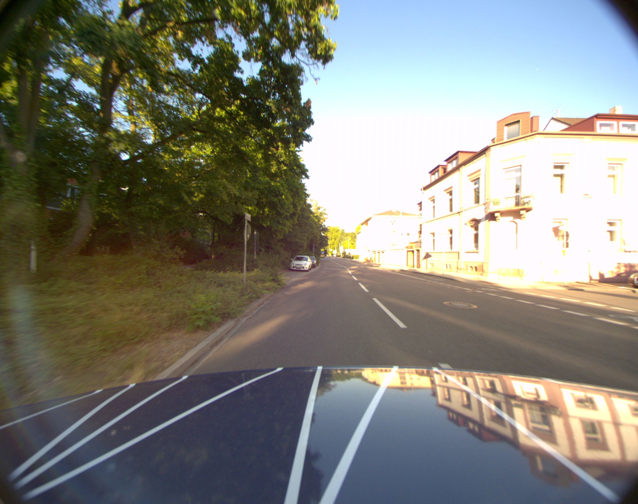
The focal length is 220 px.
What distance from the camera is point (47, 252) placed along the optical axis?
5682mm

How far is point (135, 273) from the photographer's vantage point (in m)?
6.63

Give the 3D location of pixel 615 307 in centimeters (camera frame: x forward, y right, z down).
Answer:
(771, 1015, 182)

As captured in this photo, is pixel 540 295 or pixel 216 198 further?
pixel 540 295

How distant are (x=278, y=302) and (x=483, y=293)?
904cm

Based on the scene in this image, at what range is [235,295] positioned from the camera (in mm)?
6520

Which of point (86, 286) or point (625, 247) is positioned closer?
point (86, 286)

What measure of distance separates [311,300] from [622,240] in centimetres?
2097

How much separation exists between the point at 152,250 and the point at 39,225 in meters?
2.36

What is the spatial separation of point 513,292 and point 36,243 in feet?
57.0

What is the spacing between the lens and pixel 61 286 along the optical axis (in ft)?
17.0

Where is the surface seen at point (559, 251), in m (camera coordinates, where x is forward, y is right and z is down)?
(14.64, 15.63, -0.19)

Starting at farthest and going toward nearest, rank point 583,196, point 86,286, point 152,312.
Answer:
point 583,196
point 86,286
point 152,312

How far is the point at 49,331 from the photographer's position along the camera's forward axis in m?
3.06

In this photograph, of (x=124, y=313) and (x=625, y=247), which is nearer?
(x=124, y=313)

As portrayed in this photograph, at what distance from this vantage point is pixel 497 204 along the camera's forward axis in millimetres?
15654

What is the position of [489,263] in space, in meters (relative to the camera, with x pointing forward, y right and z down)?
(15.99, 12.09, 0.62)

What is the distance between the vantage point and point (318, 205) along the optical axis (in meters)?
64.2

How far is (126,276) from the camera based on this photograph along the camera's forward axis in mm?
6289

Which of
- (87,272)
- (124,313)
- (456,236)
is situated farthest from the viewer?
(456,236)

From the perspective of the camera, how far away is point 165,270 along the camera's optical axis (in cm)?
784

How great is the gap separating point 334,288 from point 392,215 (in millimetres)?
43998

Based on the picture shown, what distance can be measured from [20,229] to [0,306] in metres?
2.01
